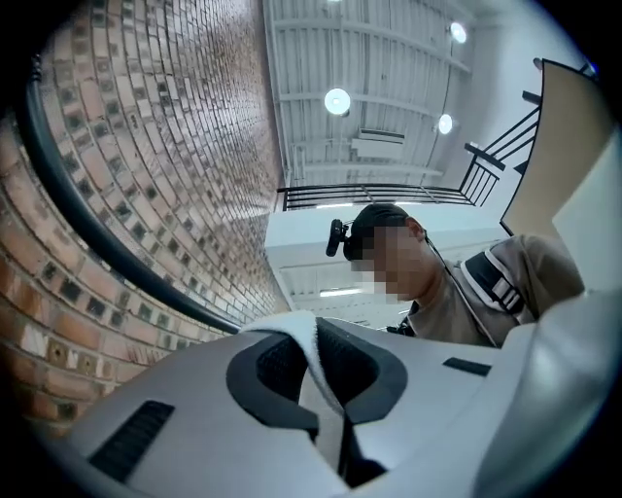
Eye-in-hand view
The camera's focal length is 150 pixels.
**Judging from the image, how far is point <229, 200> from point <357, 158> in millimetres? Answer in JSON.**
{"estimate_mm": 4508}

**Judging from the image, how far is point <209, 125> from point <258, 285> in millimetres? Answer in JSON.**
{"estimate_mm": 1225}

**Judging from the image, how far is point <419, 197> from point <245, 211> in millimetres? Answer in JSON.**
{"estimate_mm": 3321}

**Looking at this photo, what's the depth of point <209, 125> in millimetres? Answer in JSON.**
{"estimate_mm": 561}

